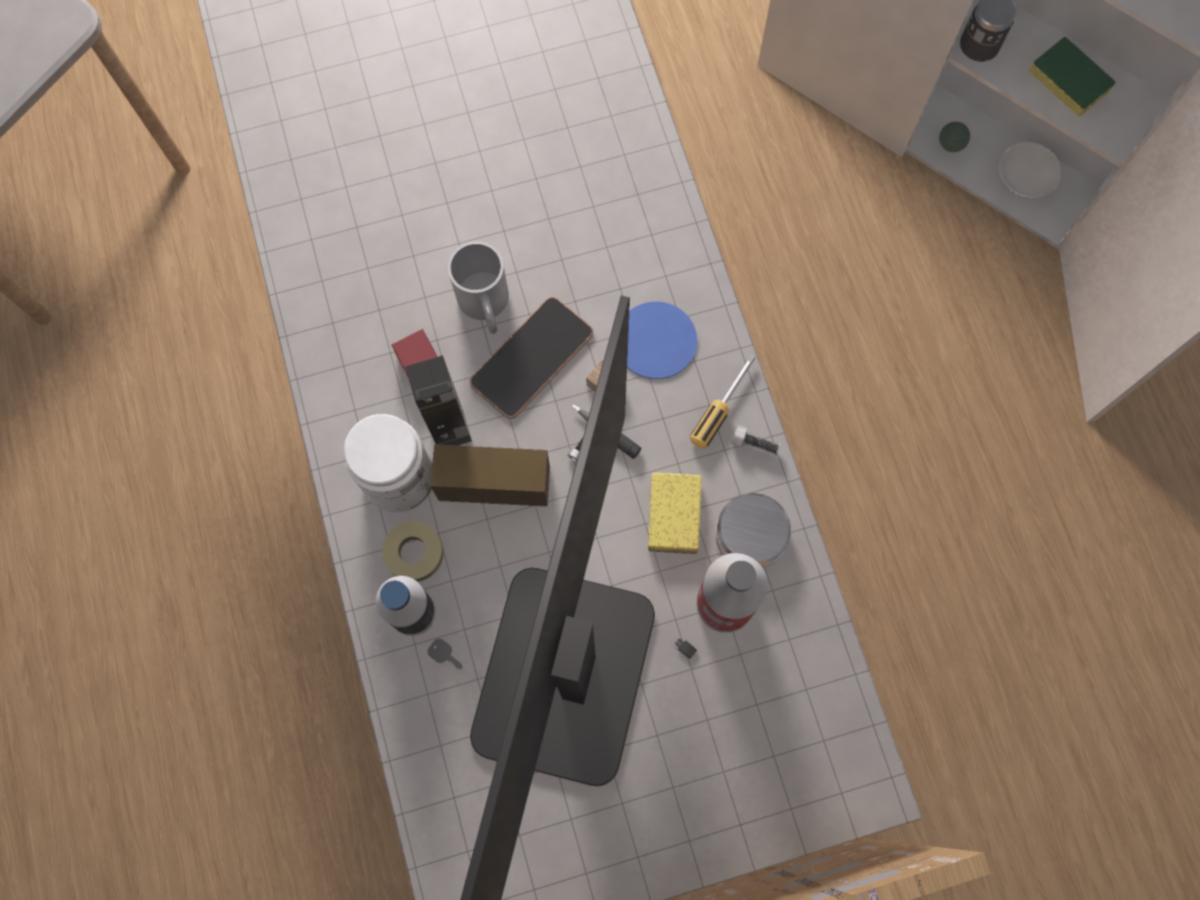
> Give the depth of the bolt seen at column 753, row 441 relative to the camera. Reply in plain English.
1.45 metres from the camera.
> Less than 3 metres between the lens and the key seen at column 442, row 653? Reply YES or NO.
YES
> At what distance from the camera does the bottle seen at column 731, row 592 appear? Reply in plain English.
That's 1.26 metres.
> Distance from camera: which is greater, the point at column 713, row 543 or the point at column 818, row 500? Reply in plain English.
The point at column 818, row 500 is the more distant one.
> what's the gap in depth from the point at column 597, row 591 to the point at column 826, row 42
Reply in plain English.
0.79 metres.
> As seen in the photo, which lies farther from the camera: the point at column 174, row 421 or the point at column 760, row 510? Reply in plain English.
The point at column 174, row 421, by depth.
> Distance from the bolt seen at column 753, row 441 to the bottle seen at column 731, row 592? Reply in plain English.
Approximately 0.25 metres.
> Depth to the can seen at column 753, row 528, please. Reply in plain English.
Close to 1.41 metres.
